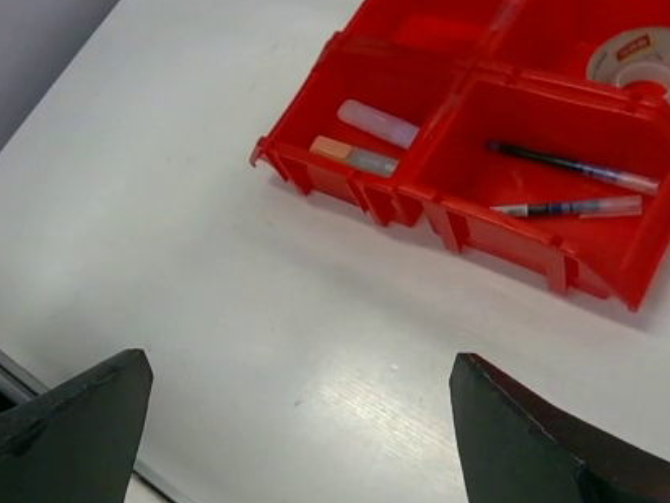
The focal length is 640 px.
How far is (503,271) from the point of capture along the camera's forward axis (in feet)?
1.637

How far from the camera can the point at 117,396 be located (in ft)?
0.416

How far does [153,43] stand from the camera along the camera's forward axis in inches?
31.52

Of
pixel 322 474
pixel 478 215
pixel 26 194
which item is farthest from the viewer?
pixel 26 194

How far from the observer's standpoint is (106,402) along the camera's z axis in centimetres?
12.0

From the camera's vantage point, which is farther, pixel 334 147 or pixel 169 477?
pixel 334 147

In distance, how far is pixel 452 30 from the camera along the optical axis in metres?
0.636

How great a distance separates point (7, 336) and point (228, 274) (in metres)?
0.259

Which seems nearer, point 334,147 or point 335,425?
point 335,425

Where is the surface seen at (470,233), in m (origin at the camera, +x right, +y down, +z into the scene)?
(0.103, -0.013, 0.488)

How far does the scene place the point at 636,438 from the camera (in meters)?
0.413

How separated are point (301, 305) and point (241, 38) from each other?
0.361 metres

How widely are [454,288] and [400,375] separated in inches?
3.18

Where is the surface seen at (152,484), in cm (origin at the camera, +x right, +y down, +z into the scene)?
(-15.1, 19.2, 51.4)

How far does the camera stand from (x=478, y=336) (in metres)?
0.481

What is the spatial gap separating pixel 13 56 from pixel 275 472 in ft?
2.186

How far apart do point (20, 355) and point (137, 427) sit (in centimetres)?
56.5

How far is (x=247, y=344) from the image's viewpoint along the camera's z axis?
0.547 meters

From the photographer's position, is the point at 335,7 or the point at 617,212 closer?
the point at 617,212

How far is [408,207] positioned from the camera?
0.518m

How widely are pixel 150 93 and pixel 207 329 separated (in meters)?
0.333

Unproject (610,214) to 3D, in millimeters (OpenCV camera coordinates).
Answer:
(208, -28, 487)

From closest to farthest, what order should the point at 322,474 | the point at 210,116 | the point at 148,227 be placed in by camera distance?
1. the point at 322,474
2. the point at 148,227
3. the point at 210,116
